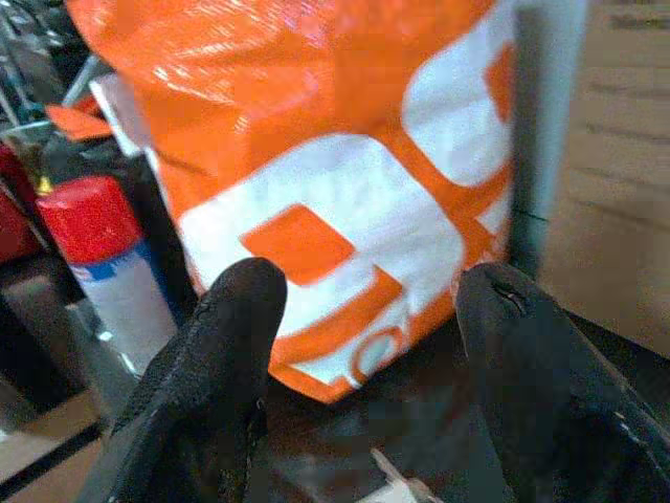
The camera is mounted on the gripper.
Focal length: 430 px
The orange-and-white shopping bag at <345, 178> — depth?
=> 303 mm
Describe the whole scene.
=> Two black gripper fingers point toward a large, shiny orange bag with white printed shapes. A white cylindrical can with a red cap stands on the left among dark clutter, and a brown cardboard-like surface is on the right. The picture is somewhat blurry.
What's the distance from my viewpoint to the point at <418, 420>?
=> 377 mm
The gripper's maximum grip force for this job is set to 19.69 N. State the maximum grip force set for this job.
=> The maximum grip force is set to 19.69 N.
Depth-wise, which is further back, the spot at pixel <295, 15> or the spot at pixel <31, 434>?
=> the spot at pixel <31, 434>
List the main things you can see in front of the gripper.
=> Orange-and-white bag, red-capped can, brown cardboard-like panel
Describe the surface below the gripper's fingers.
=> A dark, smooth-looking surface
